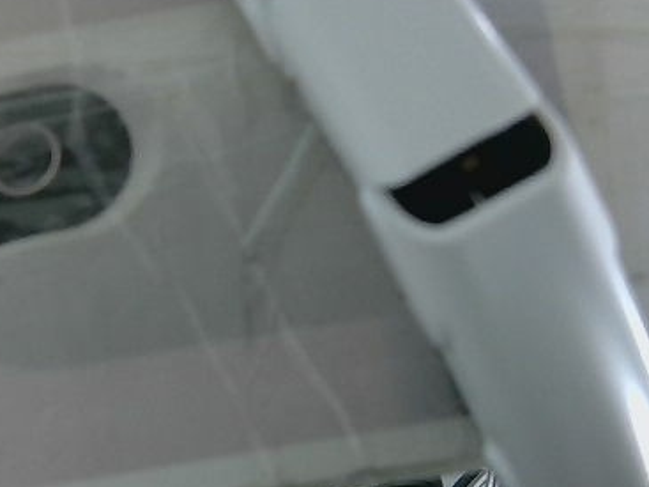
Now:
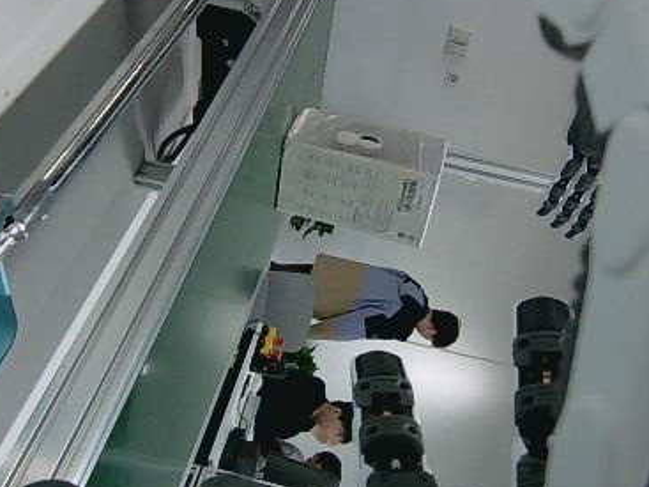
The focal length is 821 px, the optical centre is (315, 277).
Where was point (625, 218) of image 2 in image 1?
moved
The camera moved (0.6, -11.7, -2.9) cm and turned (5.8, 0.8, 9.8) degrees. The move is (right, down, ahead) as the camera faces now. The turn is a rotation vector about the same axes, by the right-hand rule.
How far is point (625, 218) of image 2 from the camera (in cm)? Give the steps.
Match in image 1: it moved, so can't triangulate
Estimated depth ≈ 10.2 cm
